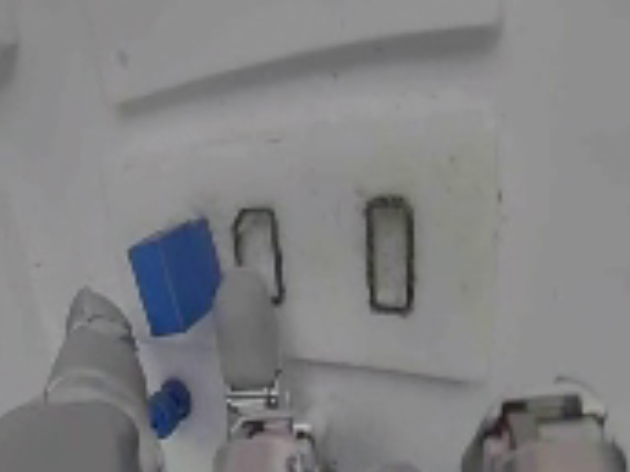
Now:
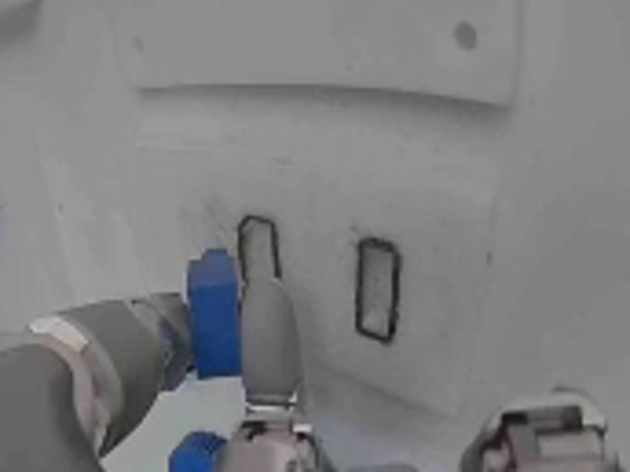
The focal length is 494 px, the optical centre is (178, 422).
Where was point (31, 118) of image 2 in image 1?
[5, 172]
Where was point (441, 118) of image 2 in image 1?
[433, 64]
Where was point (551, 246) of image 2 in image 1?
[557, 167]
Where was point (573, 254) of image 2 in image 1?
[580, 168]
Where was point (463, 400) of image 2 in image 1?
[488, 363]
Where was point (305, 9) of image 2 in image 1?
out of view
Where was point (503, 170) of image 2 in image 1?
[500, 100]
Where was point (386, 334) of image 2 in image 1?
[403, 303]
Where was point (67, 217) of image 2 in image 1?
[44, 274]
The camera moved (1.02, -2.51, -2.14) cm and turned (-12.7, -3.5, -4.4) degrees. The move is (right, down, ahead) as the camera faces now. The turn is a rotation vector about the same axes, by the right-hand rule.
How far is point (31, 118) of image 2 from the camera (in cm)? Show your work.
Same point in image 1: (5, 172)
Lens distortion: too large to triangulate
Depth by eye ≈ 19.5 cm
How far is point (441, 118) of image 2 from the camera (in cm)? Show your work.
Same point in image 1: (433, 64)
Lens distortion: too large to triangulate
Depth by eye ≈ 9.6 cm
